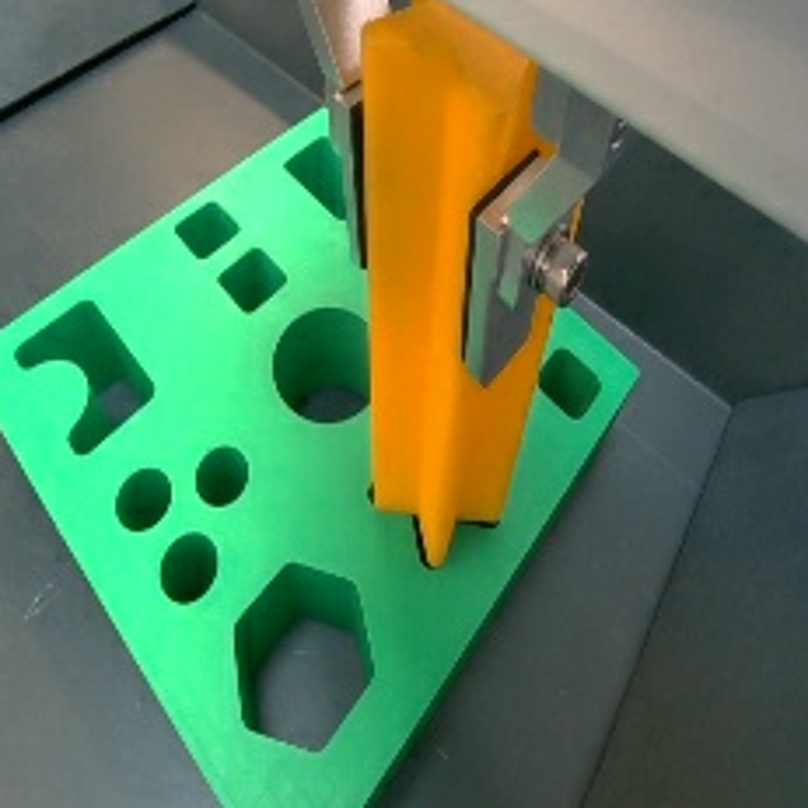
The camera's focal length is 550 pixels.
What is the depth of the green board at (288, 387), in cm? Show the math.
True size ≈ 22.3 cm
Edge pixels: (169, 217), (468, 644)
Apparent size = √((468 − 169)² + (644 − 217)²) = 521 px
Distance from the camera = focal length × true size ÷ apparent size = 550 × 22.3 ÷ 521 = 23.5 cm
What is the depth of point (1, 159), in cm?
37.3
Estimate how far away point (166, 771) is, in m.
0.22
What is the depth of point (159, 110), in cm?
41.0
